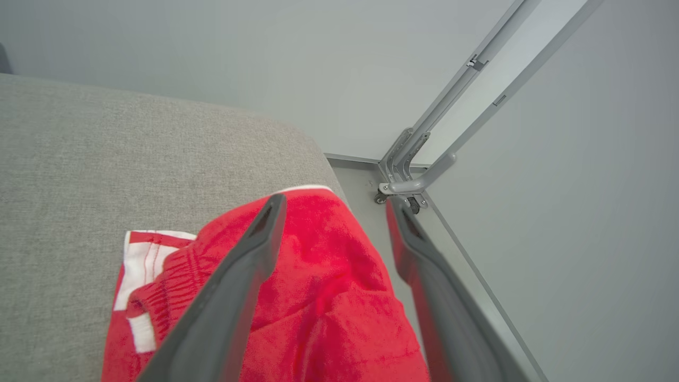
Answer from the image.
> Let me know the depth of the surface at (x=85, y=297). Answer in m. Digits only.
0.139
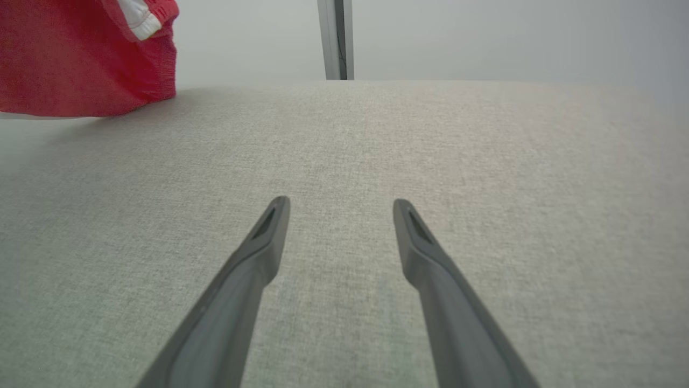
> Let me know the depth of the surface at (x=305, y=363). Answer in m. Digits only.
0.112
